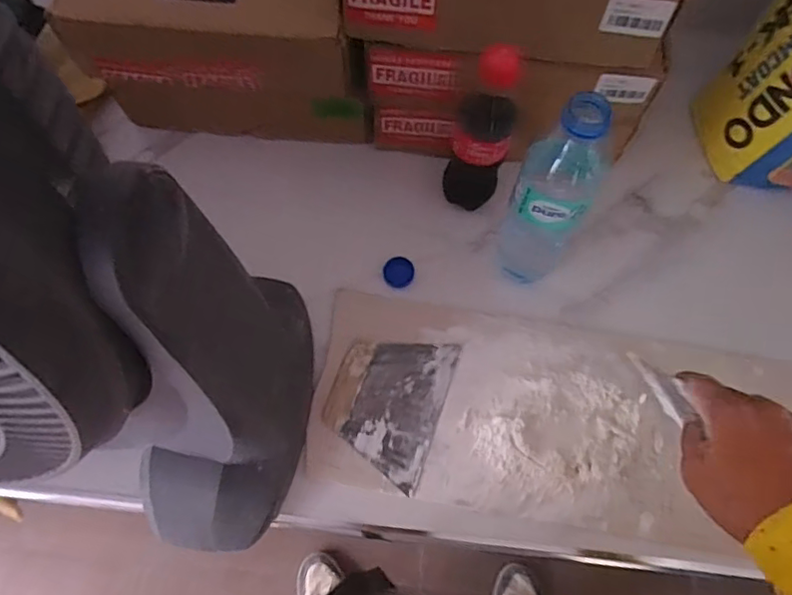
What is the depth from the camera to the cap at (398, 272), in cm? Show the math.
Edges: (382, 272), (414, 272)
Physical span across the view ≈ 3.4 cm
Span in pixels = 414 − 382 = 32 px
Focal length ≈ 570 px
Depth = focal length × physical span ÷ span in pixels = 570 × 3.4 ÷ 32 = 60.6 cm
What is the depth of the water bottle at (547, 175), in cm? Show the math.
Edges: (595, 92), (517, 280)
Physical span across the view ≈ 17.2 cm
Span in pixels = √((595 − 517)² + (280 − 92)²) = 204 px
Depth = focal length × physical span ÷ span in pixels = 570 × 17.2 ÷ 204 = 48.1 cm
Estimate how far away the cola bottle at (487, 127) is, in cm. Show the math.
Edges: (506, 44), (463, 209)
Physical span across the view ≈ 15.9 cm
Span in pixels = √((506 − 463)² + (209 − 44)²) = 171 px
Depth = focal length × physical span ÷ span in pixels = 570 × 15.9 ÷ 171 = 53.0 cm
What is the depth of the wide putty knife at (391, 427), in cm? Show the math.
Edges: (456, 344), (407, 496)
Physical span across the view ≈ 15.2 cm
Span in pixels = √((456 − 407)² + (496 − 344)²) = 160 px
Depth = focal length × physical span ÷ span in pixels = 570 × 15.2 ÷ 160 = 54.1 cm
